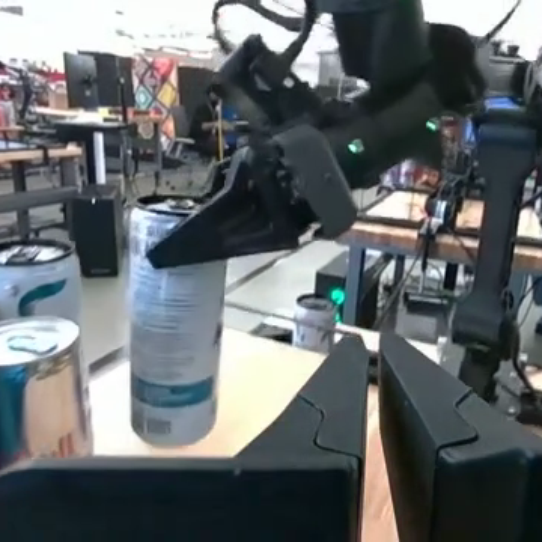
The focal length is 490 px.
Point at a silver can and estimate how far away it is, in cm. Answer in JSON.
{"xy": [315, 309], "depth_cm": 64.5}
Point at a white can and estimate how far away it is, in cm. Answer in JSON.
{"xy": [175, 295], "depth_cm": 28.6}
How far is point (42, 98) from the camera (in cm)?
399.7
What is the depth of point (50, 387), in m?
0.23
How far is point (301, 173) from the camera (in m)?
0.24
